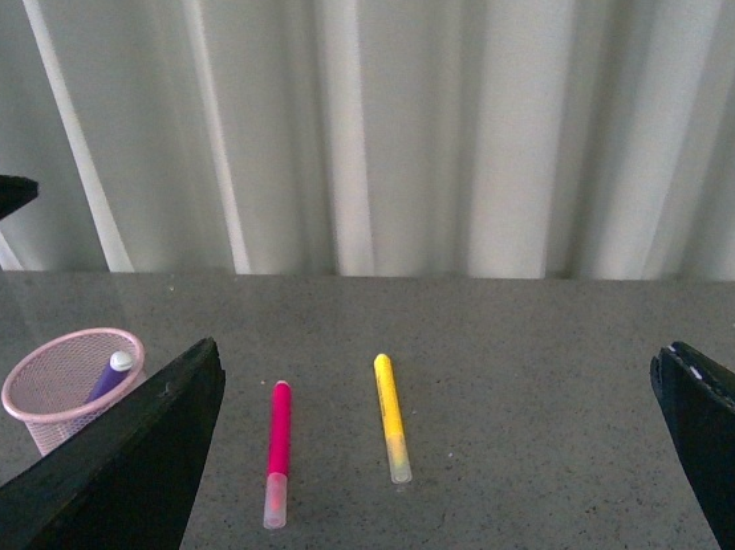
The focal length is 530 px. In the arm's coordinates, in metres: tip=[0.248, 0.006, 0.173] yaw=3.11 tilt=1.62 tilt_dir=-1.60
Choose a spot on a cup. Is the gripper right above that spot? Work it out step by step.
Cup: at (69, 381)
Going straight down, the gripper lands: below the image
Error right in the image ≈ -0.252 m
Error up in the image ≈ 0.220 m
Image right, in the arm's axes = (cos(yaw), sin(yaw)) = (cos(3.11), sin(3.11)) = (-1.000, 0.032)
Image up, in the arm's axes = (-sin(yaw), cos(yaw)) = (-0.032, -1.000)
Move = error right * image right + error up * image up = -0.252 * (-1.000, 0.032) + 0.220 * (-0.032, -1.000) = (0.245, -0.228) m
Goal = tip + move = (0.248, 0.006) + (0.245, -0.228) = (0.493, -0.222) m
Length of the move = sqrt(0.245^2 + (-0.228)^2) = 0.335 m
Lined up (within 0.02 m)? 0.335 >= 0.02, so no
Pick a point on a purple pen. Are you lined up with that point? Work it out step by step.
Purple pen: at (112, 371)
Going straight down, the gripper lands: below the image
Error right in the image ≈ -0.208 m
Error up in the image ≈ 0.207 m
Image right, in the arm's axes = (cos(yaw), sin(yaw)) = (cos(3.11), sin(3.11)) = (-1.000, 0.032)
Image up, in the arm's axes = (-sin(yaw), cos(yaw)) = (-0.032, -1.000)
Move = error right * image right + error up * image up = -0.208 * (-1.000, 0.032) + 0.207 * (-0.032, -1.000) = (0.201, -0.214) m
Goal = tip + move = (0.248, 0.006) + (0.201, -0.214) = (0.449, -0.208) m
Length of the move = sqrt(0.201^2 + (-0.214)^2) = 0.294 m
Lined up (within 0.02 m)? 0.294 >= 0.02, so no
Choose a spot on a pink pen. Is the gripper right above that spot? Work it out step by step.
Pink pen: at (276, 447)
Going straight down, the gripper lands: below the image
Error right in the image ≈ -0.103 m
Error up in the image ≈ 0.217 m
Image right, in the arm's axes = (cos(yaw), sin(yaw)) = (cos(3.11), sin(3.11)) = (-1.000, 0.032)
Image up, in the arm's axes = (-sin(yaw), cos(yaw)) = (-0.032, -1.000)
Move = error right * image right + error up * image up = -0.103 * (-1.000, 0.032) + 0.217 * (-0.032, -1.000) = (0.096, -0.220) m
Goal = tip + move = (0.248, 0.006) + (0.096, -0.220) = (0.344, -0.214) m
Length of the move = sqrt(0.096^2 + (-0.220)^2) = 0.240 m
Lined up (within 0.02 m)? 0.240 >= 0.02, so no
